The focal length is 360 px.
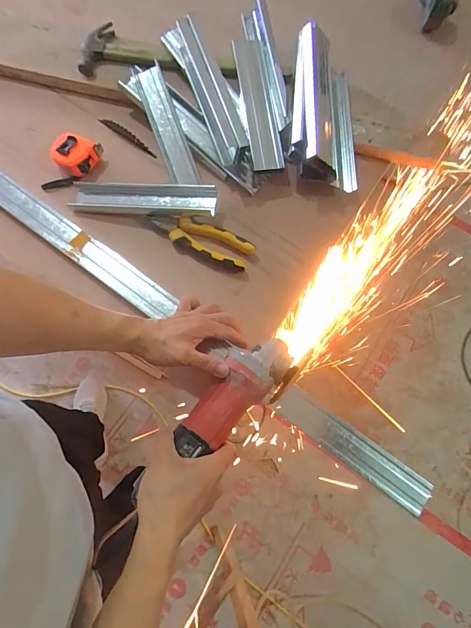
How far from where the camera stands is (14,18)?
68.4cm

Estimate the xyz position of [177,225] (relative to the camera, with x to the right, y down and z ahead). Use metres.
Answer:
(-0.095, -0.144, 0.592)

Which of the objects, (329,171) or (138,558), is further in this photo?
(329,171)

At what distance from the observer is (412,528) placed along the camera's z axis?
1.135 meters

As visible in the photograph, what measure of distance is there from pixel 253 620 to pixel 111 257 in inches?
30.13

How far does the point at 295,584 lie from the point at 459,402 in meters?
0.804

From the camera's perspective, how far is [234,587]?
2.781 feet

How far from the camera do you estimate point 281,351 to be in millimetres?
475

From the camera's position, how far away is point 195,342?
1.542 ft

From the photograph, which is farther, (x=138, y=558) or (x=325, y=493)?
(x=325, y=493)

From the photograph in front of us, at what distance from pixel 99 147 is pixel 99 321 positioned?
35.8cm

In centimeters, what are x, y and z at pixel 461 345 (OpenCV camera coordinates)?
(80.9, 11.3, 130.0)

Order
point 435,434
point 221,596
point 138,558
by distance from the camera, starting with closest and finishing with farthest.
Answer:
1. point 138,558
2. point 221,596
3. point 435,434

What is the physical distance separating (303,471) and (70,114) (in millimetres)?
1144

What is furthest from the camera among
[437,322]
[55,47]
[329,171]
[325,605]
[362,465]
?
[437,322]

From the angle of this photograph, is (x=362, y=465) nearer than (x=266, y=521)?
Yes

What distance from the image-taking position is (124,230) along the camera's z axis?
0.613 metres

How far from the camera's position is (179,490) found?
1.230 feet

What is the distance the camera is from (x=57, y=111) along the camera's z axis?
0.657m

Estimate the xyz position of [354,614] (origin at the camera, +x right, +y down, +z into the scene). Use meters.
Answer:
(0.346, 0.874, 1.057)

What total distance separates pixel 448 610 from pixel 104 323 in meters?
1.319

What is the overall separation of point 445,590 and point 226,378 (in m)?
1.157

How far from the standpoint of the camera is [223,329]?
0.497m
